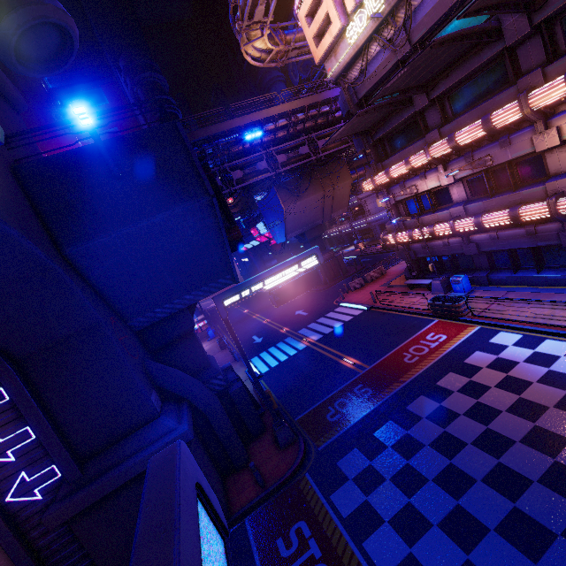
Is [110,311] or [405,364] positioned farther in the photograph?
[405,364]

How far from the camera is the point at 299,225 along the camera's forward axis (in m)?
35.3

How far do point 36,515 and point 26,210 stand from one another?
910cm

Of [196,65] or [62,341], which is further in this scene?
[196,65]

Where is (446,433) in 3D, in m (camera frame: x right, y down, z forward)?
(5.70, 5.27, 9.88)

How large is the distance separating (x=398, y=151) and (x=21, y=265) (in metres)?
21.5

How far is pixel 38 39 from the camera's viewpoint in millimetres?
9133

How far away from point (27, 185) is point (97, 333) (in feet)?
15.8

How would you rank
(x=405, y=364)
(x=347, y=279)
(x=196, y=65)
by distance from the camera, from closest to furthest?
(x=405, y=364), (x=347, y=279), (x=196, y=65)

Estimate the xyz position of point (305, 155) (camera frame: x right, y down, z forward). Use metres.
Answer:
(2.36, -13.40, 29.67)

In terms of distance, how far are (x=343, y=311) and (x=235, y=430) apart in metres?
14.9

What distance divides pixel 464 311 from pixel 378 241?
118 feet

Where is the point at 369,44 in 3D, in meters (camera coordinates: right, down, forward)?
(5.27, -14.58, 17.31)

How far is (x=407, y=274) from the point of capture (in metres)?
24.7

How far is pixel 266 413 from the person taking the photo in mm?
15398

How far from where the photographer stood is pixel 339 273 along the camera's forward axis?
3803 cm

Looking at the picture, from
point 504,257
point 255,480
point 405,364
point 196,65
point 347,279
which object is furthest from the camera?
point 196,65

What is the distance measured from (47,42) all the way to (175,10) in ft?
280

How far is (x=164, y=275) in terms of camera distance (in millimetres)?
11148

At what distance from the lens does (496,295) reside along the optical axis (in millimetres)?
16516

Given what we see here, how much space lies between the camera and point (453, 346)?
14.2 meters

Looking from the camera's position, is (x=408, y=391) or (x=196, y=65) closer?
(x=408, y=391)

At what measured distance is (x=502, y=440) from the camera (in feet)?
28.9
